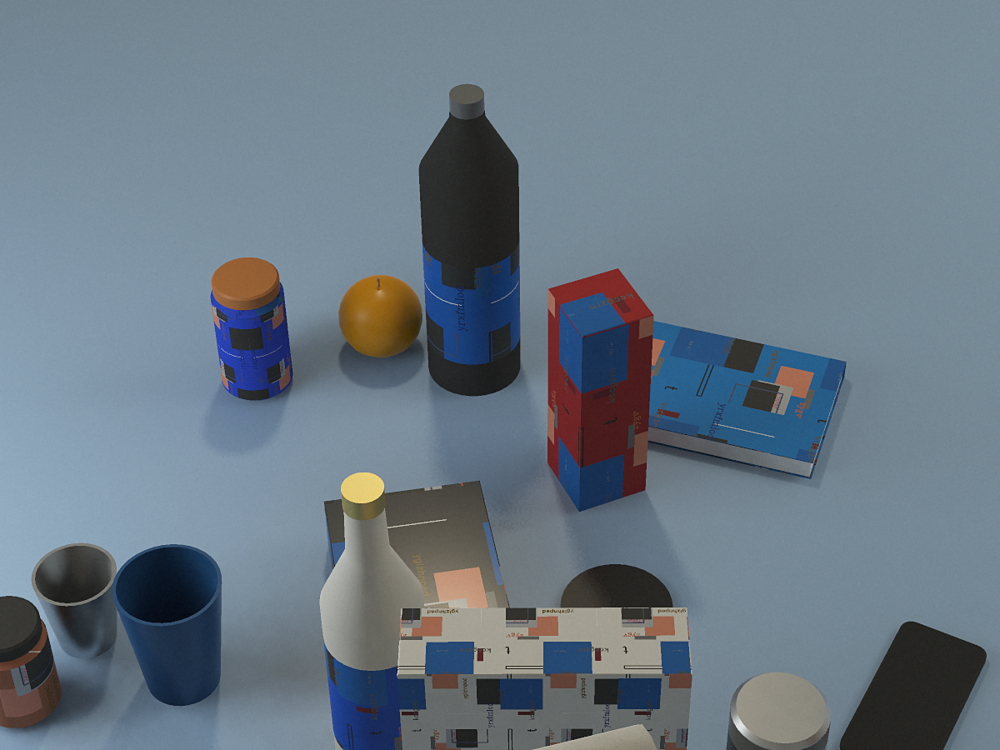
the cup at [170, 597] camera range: 5.5 ft
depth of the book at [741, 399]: 6.2 ft
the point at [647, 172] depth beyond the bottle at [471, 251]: 1.2 ft
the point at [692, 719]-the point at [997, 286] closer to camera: The point at [692, 719]
